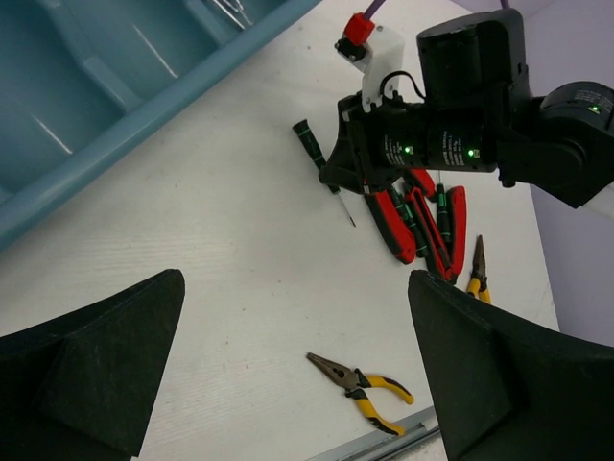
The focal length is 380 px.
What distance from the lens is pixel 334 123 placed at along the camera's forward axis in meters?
0.491

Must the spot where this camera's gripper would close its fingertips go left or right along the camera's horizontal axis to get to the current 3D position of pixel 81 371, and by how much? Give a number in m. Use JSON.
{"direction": "left", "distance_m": 0.046}

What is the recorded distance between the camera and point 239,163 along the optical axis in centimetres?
40.3

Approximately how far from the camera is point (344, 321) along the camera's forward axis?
44.3 cm

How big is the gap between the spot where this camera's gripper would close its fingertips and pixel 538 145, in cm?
20.9

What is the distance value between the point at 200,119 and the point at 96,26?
11.6 cm

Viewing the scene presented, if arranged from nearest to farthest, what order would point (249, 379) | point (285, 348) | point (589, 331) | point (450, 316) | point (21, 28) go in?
point (450, 316)
point (21, 28)
point (249, 379)
point (285, 348)
point (589, 331)

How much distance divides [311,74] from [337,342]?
337mm

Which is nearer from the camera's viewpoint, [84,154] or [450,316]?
[450,316]

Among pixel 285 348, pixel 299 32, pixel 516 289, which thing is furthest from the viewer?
pixel 516 289

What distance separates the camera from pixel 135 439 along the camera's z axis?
11.0 centimetres

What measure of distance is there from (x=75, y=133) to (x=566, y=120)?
36.8 cm

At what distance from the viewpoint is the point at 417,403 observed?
0.483m

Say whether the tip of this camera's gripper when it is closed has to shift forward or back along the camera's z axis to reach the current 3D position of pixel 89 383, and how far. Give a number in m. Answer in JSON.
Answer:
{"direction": "back", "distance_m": 0.062}

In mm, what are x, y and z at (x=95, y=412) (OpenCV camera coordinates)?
(-52, 43, 89)

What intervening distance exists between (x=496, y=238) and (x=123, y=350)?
67.4cm

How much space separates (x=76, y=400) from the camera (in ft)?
0.270

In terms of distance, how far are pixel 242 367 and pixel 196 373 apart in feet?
0.148

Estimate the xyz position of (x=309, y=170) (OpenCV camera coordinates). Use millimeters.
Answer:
(0, -78, 453)

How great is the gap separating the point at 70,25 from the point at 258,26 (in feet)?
0.487

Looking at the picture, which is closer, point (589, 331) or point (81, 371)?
point (81, 371)

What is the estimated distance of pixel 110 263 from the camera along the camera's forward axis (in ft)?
1.042

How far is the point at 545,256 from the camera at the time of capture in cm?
77.6

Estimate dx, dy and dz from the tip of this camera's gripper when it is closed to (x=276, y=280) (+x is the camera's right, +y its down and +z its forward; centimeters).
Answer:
(-3.0, 3.2, 25.3)

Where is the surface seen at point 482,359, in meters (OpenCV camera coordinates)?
(0.040, 0.029, 0.086)

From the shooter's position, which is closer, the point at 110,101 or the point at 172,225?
the point at 110,101

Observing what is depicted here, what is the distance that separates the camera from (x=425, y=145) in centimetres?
32.1
